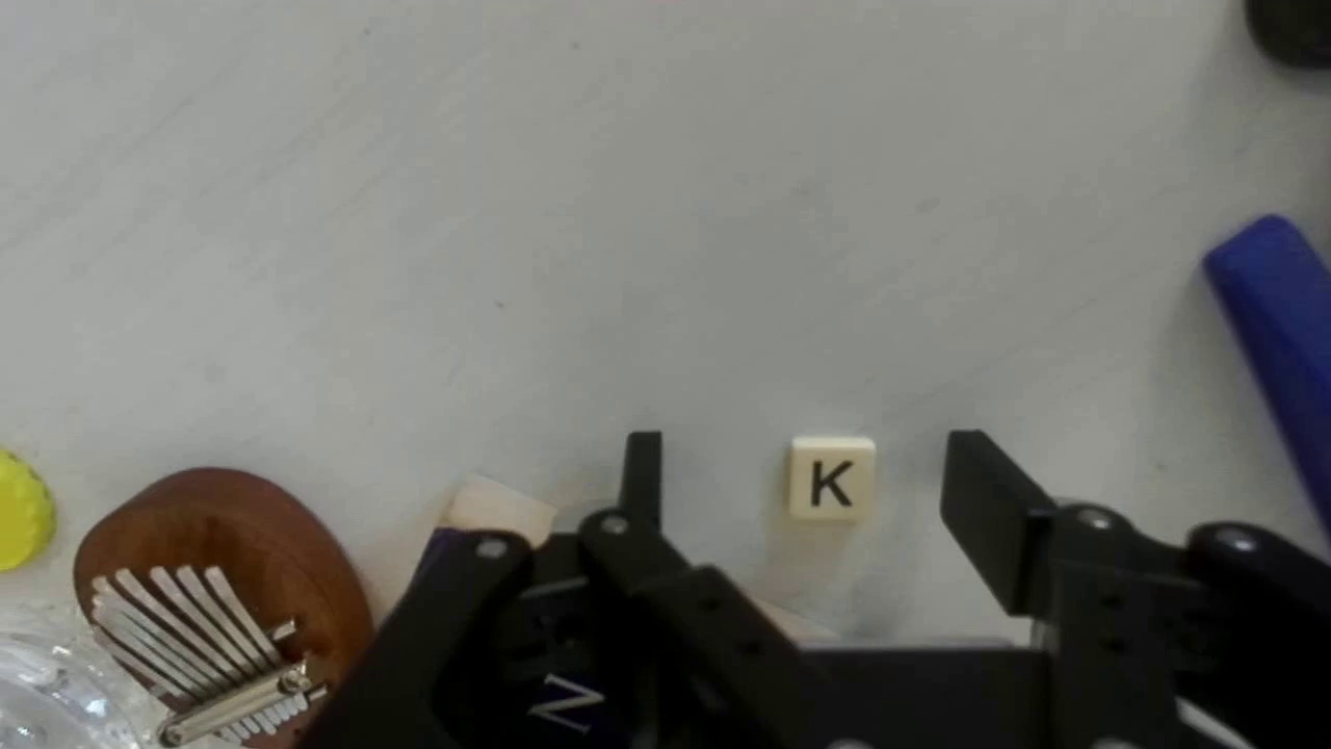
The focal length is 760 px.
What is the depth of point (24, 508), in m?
0.172
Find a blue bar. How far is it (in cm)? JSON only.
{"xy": [1281, 342], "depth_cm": 15.2}
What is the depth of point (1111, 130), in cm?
14.9
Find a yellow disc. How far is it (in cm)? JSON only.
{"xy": [21, 511], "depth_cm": 17.2}
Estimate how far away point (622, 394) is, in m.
0.169
